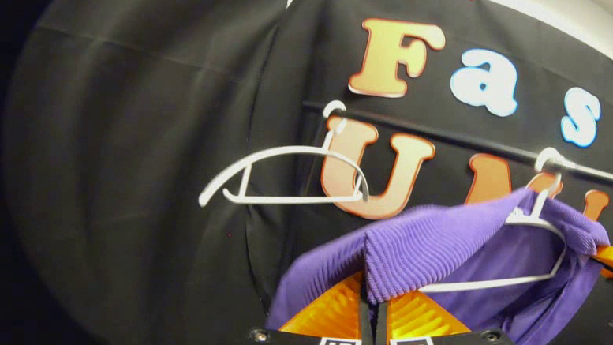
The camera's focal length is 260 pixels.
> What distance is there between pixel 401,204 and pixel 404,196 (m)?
0.028 m.
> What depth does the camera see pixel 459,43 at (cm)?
56.6 cm.
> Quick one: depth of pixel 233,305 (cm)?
86.6 cm.
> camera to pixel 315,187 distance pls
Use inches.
30.9 in.
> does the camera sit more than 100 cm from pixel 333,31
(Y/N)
N.
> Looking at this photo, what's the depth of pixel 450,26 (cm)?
56.7 cm.
